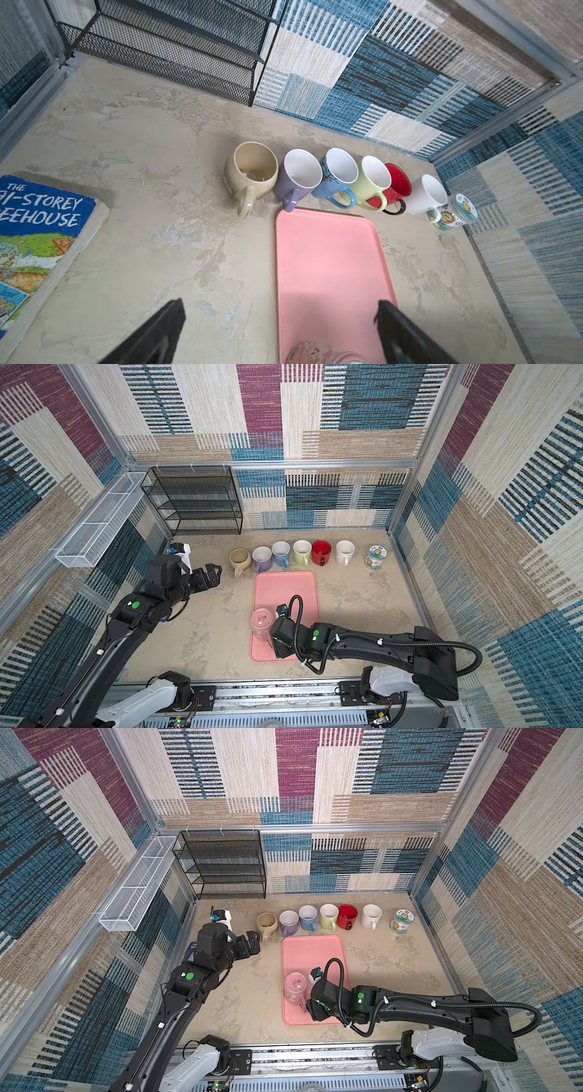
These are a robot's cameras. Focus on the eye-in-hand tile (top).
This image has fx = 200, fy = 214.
<question>How much more must the gripper move forward for its fingers to be level with the book @ [41, 227]?</question>
<answer>Around 15.1 cm.</answer>
<question>Figure out whether the book @ [41, 227] lies left or right of the hand.</question>
<answer>Left.</answer>
